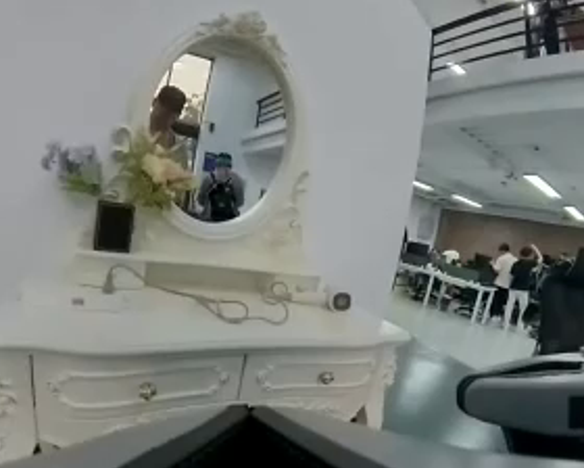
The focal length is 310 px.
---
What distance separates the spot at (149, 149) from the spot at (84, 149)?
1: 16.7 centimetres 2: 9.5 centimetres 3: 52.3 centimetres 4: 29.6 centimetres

1

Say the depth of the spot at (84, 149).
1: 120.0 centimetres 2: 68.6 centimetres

2

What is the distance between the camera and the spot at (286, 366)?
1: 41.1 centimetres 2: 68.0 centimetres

2

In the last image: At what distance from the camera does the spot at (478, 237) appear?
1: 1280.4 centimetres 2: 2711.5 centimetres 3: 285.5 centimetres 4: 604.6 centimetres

4

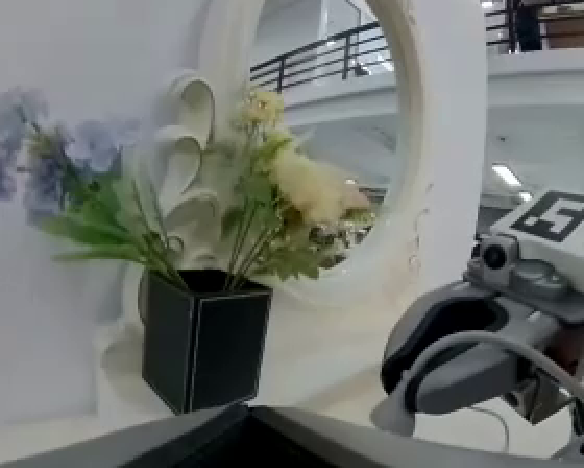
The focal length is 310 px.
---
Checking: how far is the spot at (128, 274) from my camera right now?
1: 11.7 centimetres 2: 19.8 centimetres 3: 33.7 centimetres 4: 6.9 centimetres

3

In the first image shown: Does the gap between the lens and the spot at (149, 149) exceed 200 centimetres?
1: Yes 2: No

2

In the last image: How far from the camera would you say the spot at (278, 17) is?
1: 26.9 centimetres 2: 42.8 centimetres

2

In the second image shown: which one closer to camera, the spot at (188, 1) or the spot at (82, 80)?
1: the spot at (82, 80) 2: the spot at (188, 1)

1

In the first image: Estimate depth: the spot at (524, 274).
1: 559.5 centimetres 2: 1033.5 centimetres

1

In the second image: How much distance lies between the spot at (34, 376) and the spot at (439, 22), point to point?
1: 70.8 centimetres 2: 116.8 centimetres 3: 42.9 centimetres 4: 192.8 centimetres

2

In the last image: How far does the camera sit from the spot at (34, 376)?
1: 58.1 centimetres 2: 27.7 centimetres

2

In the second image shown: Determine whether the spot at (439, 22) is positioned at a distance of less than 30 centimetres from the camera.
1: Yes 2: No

2

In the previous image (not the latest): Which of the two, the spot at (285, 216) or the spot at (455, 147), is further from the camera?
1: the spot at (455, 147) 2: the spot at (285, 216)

1

